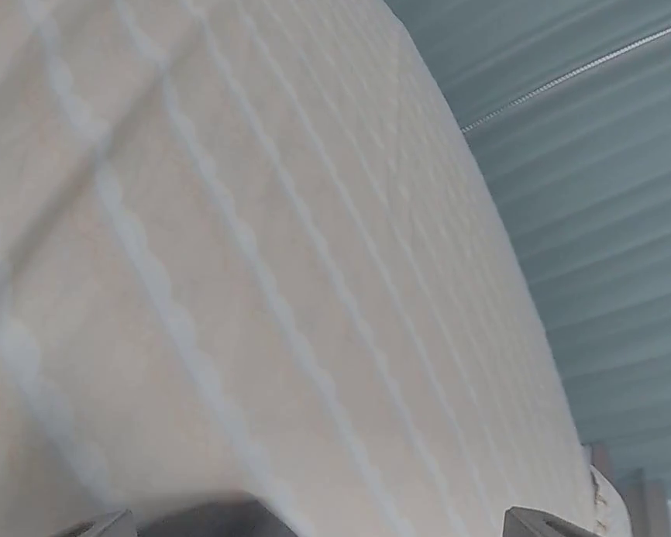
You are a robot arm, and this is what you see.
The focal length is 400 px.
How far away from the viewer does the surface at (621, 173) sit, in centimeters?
112.6 cm.
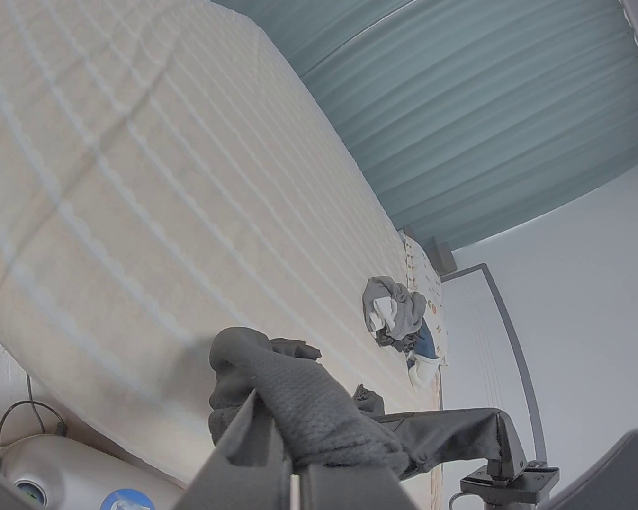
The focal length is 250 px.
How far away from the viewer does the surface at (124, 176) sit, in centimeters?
24.3 cm.
